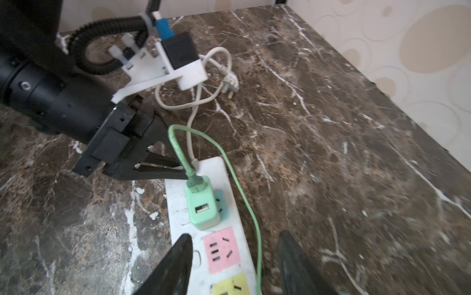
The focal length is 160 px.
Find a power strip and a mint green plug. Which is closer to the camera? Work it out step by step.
Power strip: at (223, 263), depth ≈ 17.3 cm
Mint green plug: at (203, 213), depth ≈ 14.9 cm
Compare the depths: 14.9 < 17.3
Closer: mint green plug
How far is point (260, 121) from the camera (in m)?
0.302
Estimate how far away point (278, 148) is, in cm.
27.9
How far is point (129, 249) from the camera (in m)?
0.193
